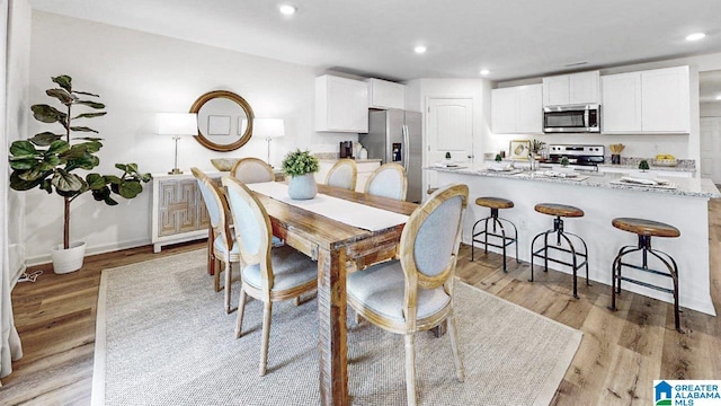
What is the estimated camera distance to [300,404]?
1.47 meters

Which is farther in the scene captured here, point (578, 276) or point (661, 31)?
point (661, 31)

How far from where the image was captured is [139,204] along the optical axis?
3809 millimetres

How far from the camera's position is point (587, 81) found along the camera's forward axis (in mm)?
4977

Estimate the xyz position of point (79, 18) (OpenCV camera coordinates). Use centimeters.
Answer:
(-277, -182, 327)

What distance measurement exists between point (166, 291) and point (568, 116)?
19.1 feet

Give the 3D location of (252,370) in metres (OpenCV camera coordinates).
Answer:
(-0.55, 0.86, 1.70)

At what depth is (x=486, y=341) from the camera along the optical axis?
194 cm

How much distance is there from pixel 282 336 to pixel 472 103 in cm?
538

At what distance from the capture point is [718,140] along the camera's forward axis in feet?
27.0

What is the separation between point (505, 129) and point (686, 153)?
247cm

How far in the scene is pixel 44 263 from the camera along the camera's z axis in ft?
10.6

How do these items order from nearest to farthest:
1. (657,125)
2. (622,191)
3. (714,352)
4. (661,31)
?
(714,352) → (622,191) → (661,31) → (657,125)

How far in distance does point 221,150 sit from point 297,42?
64.9 inches

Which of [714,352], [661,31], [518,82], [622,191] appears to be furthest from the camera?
[518,82]

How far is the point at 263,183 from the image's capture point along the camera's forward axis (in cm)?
311

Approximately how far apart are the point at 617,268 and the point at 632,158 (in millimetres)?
3608

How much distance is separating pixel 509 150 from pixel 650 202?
160 inches

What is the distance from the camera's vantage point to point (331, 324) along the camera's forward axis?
4.48 feet

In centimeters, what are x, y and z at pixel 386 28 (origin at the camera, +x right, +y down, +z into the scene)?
(28, -181, 345)

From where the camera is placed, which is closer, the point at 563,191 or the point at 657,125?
the point at 563,191

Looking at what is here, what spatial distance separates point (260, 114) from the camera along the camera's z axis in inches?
181

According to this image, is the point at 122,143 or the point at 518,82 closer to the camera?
the point at 122,143
